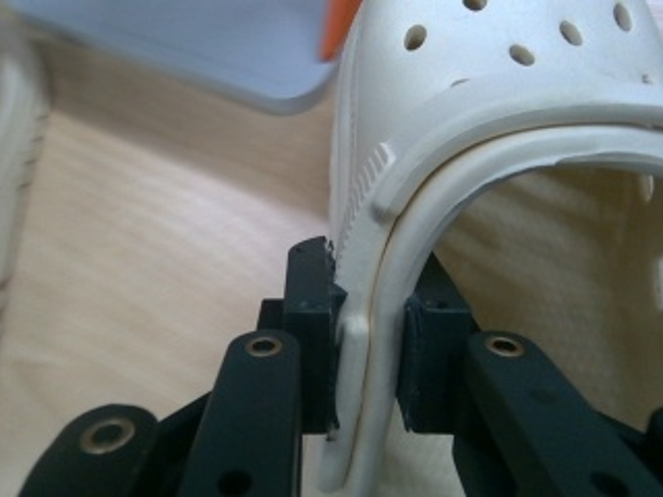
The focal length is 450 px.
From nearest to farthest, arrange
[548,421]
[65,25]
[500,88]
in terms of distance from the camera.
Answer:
[548,421] < [500,88] < [65,25]

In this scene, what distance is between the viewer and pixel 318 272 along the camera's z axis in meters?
0.09

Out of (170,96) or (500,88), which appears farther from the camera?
(170,96)

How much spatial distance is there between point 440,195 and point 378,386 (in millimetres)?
38

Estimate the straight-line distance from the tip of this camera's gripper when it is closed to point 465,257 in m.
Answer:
0.09

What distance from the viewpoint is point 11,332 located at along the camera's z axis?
20.8 cm

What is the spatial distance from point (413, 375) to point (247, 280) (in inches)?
5.23

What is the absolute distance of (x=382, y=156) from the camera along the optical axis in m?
0.08

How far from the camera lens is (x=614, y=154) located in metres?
0.08

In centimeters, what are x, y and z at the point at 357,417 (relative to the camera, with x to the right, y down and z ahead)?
(0.5, 3.4, 8.9)

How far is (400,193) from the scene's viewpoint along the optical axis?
0.08 meters

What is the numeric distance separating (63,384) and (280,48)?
197mm

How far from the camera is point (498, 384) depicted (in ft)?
0.21

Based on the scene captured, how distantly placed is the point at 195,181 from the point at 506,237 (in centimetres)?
14.9

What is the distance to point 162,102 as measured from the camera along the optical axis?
24.9 cm

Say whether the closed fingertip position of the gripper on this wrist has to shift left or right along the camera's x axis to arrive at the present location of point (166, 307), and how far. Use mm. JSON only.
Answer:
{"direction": "left", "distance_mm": 80}

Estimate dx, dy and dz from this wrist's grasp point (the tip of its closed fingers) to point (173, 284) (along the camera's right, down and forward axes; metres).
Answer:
(-0.079, 0.008, 0.093)

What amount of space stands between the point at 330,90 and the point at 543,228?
0.409ft

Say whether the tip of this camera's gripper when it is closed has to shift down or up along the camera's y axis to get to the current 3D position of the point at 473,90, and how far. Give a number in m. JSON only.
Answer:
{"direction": "up", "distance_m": 0.036}

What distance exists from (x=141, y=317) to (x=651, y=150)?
7.64 inches

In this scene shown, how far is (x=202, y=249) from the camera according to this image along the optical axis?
0.693 ft

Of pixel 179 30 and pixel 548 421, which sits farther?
pixel 179 30

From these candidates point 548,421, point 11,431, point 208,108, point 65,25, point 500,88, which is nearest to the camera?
point 548,421

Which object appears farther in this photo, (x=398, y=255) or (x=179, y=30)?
(x=179, y=30)

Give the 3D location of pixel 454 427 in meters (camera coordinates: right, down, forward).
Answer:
(0.022, 0.032, 0.081)

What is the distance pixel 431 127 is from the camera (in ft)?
0.26

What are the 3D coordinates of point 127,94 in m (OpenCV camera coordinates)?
(-0.118, -0.089, 0.254)
